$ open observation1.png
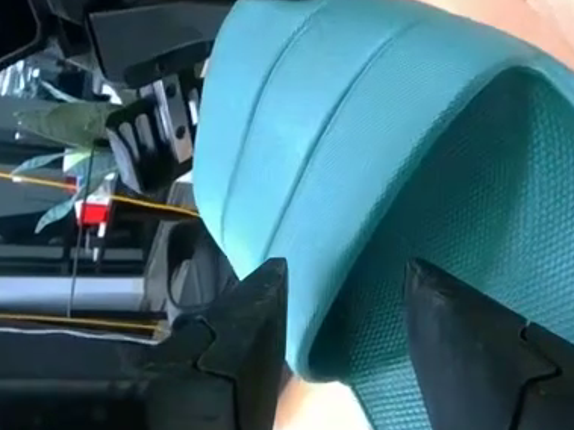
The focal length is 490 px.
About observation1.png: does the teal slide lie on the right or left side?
right
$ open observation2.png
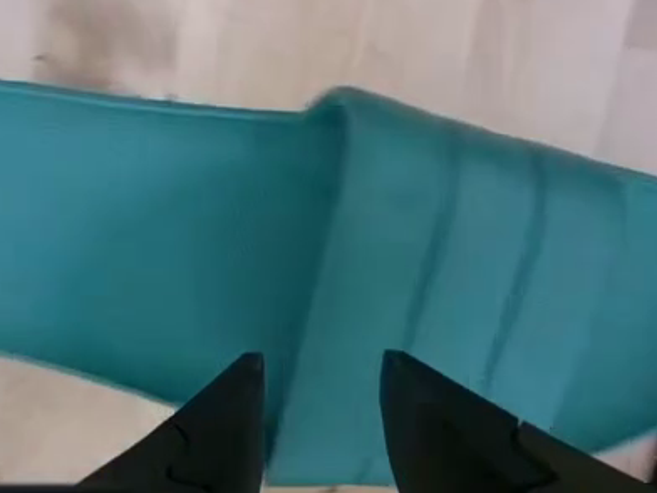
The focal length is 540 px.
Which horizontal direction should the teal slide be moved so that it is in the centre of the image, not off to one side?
right
